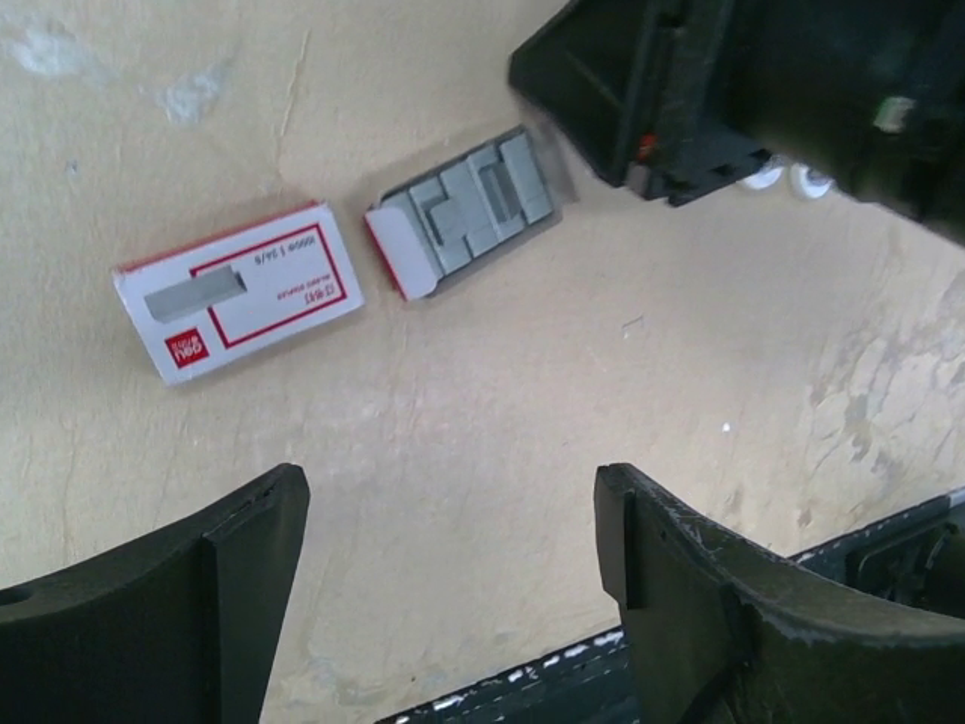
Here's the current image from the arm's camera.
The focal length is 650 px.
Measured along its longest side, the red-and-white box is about seven centimetres.
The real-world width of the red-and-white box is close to four centimetres.
